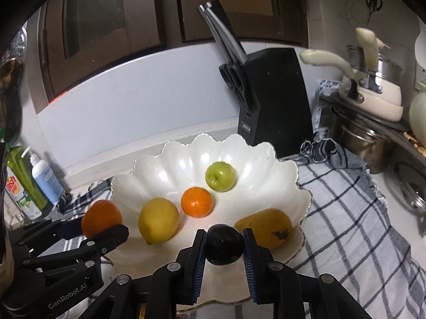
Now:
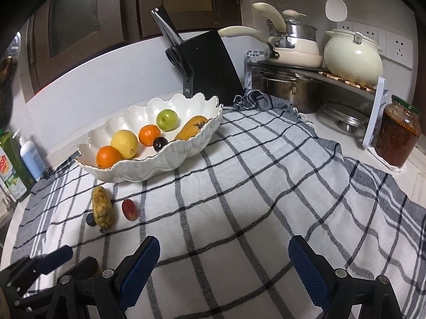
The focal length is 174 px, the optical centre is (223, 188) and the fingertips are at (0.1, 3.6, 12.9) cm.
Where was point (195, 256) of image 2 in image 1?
out of view
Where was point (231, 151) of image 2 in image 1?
[305, 250]
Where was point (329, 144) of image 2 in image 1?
[400, 243]
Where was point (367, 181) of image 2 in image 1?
[418, 296]
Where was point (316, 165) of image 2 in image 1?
[385, 278]
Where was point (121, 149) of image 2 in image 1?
[157, 231]
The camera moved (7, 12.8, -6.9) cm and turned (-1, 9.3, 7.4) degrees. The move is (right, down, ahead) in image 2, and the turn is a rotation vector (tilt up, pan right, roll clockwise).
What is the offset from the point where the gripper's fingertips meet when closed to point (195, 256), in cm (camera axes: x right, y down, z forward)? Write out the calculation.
Match in image 1: out of view, so can't triangulate
Estimated depth ≈ 16.1 cm
Right of the camera ≈ -2.8 cm
Down from the camera ≈ 6.7 cm
From the fingertips = (right, down, depth) - fingertips = (-2.8, 6.7, 16.1) - (0.1, 3.6, 12.9) = (-2.9, 3.1, 3.2) cm
Between the fingers? no
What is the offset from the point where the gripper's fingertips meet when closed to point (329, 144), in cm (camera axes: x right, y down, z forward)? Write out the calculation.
Match in image 1: (400, 243)
Lens distortion: too large to triangulate
Estimated depth ≈ 26.3 cm
Right of the camera ≈ 18.9 cm
Down from the camera ≈ -7.9 cm
From the fingertips = (right, down, depth) - fingertips = (18.9, -7.9, 26.3) - (0.1, 3.6, 12.9) = (18.8, -11.5, 13.4) cm
Between the fingers? no
